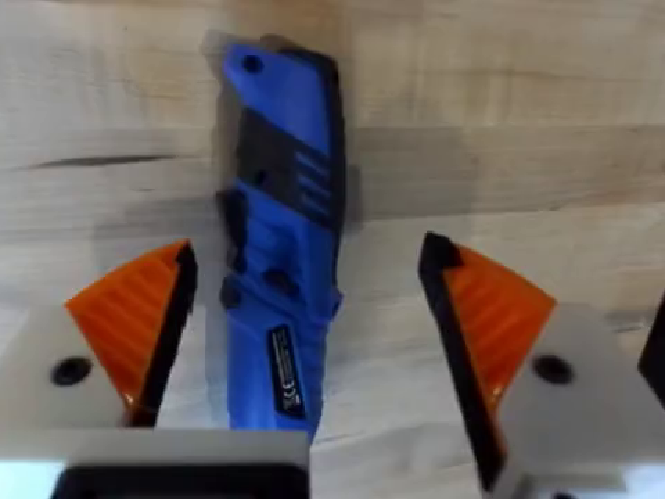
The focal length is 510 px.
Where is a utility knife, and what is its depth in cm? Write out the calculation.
Pixel: (277, 236)
Edges: (229, 240), (340, 242)
Apparent size = sqrt((340 - 229)^2 + (242 - 240)^2) = 111 px
Physical size: about 4.8 cm
Distance = focal length * physical size / apparent size = 510 * 4.8 / 111 = 22.1 cm
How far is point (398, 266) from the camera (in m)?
0.281
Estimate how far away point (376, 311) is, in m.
0.287
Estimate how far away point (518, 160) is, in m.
0.279
